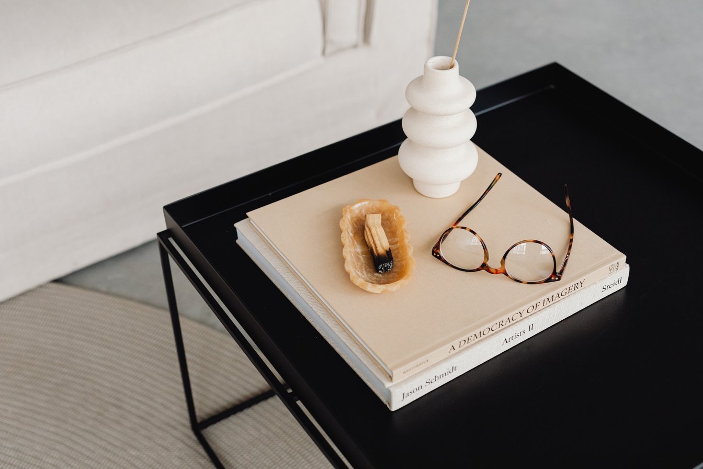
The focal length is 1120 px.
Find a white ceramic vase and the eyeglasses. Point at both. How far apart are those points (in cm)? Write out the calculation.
White ceramic vase: pixel (439, 129), depth ≈ 119.9 cm
Eyeglasses: pixel (514, 259), depth ≈ 117.1 cm
Gap across the image ≈ 15.9 cm
Depth gap = 119.9 - 117.1 = 2.8 cm
Distance = √(gap across the image² + depth gap²) = √(15.9² + 2.8²) = 16.1 cm
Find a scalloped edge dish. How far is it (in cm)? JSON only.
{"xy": [363, 253], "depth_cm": 118.5}
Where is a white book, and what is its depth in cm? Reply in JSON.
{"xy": [434, 371], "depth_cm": 108.6}
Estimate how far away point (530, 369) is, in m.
1.124
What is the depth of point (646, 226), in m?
1.281
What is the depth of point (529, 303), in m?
1.121
